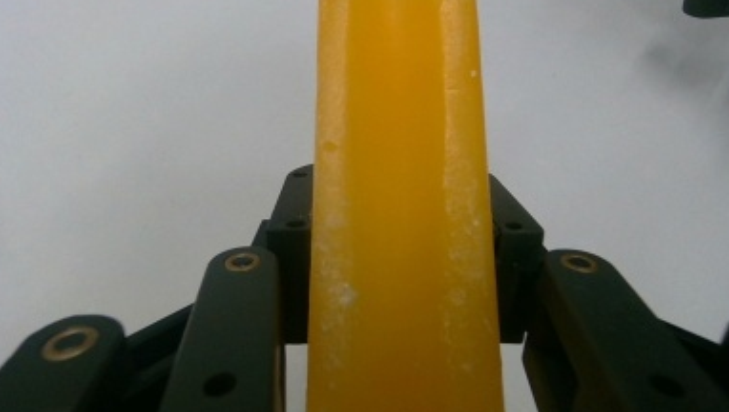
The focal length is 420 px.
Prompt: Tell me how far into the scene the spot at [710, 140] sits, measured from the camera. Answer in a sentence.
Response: The depth of the spot at [710, 140] is 22.7 centimetres.

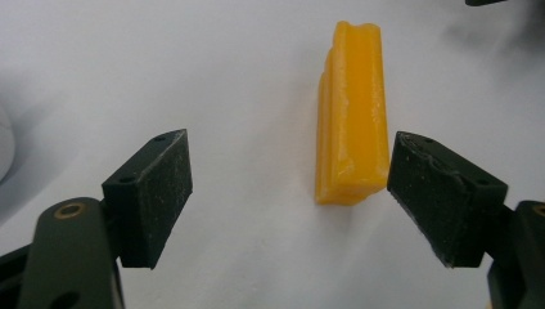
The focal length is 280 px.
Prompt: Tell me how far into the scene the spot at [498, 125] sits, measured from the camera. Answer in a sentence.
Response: The depth of the spot at [498, 125] is 23.1 centimetres.

